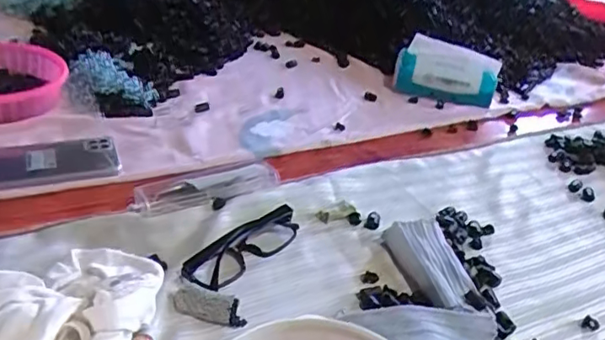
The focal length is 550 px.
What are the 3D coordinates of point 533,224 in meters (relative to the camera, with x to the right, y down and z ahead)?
(0.270, 0.063, 0.644)

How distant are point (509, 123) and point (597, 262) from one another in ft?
1.165

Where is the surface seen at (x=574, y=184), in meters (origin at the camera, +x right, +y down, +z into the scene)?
(0.357, 0.019, 0.724)

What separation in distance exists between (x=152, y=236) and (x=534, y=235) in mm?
421

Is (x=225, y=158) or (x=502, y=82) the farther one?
(x=502, y=82)

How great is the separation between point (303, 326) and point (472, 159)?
1.531ft

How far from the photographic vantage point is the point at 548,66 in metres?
1.100

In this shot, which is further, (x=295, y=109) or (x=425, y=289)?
(x=295, y=109)

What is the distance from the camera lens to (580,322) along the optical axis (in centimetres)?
51.1

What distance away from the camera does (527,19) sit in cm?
116.4

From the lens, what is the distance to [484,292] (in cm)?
51.9

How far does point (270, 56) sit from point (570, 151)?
682 millimetres

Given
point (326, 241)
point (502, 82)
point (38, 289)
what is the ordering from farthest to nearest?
point (502, 82) > point (326, 241) > point (38, 289)

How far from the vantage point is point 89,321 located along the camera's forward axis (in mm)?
412

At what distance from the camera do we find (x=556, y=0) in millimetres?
1174

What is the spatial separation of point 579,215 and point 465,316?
0.295 m

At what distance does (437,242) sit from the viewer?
554 mm

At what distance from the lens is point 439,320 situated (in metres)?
0.457

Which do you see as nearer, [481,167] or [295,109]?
[481,167]

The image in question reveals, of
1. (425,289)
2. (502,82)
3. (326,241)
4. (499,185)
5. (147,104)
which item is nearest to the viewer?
(425,289)

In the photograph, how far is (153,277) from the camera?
1.536 ft

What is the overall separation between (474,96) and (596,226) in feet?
1.065

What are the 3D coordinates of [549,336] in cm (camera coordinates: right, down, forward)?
(22.1, 14.9, 49.4)
